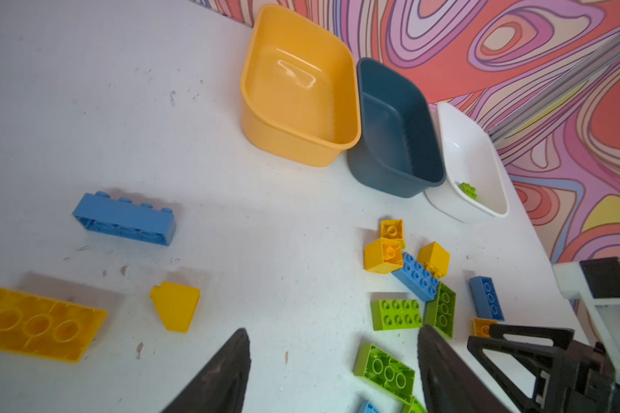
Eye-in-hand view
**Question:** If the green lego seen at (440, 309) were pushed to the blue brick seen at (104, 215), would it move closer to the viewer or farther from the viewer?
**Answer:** closer

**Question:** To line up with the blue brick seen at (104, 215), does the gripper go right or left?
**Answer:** left

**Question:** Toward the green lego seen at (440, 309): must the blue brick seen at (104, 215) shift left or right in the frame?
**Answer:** right

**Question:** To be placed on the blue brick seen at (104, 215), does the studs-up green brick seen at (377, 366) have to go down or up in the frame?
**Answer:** up

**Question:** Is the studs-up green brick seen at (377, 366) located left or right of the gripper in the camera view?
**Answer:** right

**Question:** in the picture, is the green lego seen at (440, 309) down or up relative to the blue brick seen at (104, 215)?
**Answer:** down

